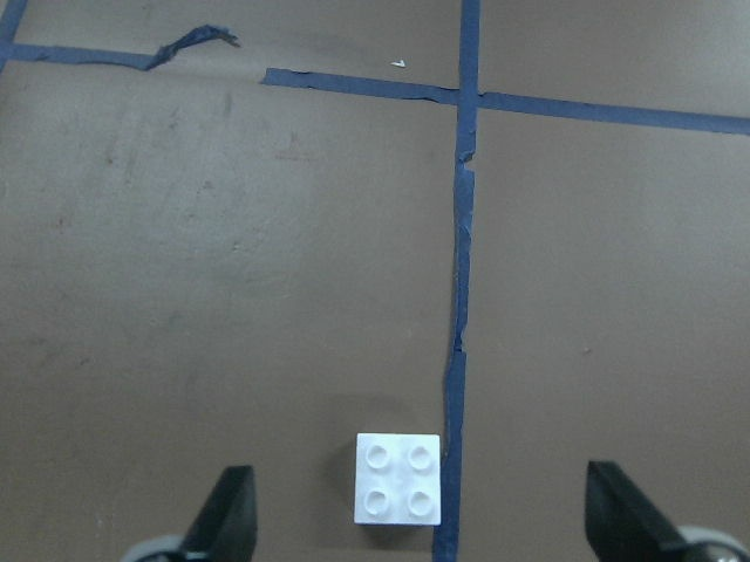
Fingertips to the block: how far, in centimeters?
The separation between the fingertips and the block measures 4.4 cm.

